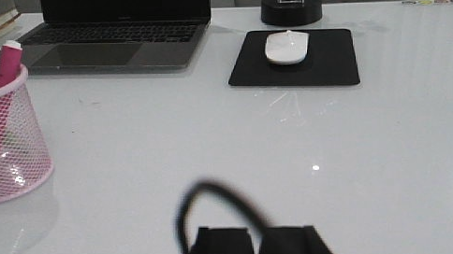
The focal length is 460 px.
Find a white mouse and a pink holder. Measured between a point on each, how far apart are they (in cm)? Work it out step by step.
White mouse: pixel (285, 48), depth ≈ 62.6 cm
Pink holder: pixel (1, 158), depth ≈ 39.0 cm
Difference across the image ≈ 29.4 cm
Depth difference = 62.6 - 39.0 = 23.6 cm
Straight-line distance = √(difference across the image² + depth difference²) = √(29.4² + 23.6²) = 37.7 cm
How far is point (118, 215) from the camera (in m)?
0.380
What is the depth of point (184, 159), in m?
0.444
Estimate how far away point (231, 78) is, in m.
0.595
